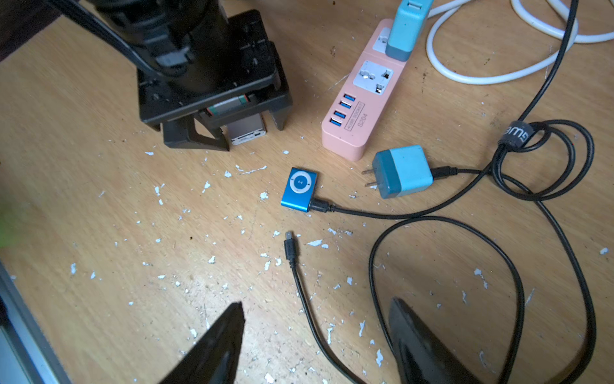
Gripper yanks the pink power strip sideways, camera view: which way does it go, left or right?
Left.
If the photo is rotated 90 degrees clockwise, which ends up farther right: the plug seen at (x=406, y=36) or the pink power strip?
The plug.
If I poke the plug on its right side, will it slide toward the centre of the photo?
Yes.
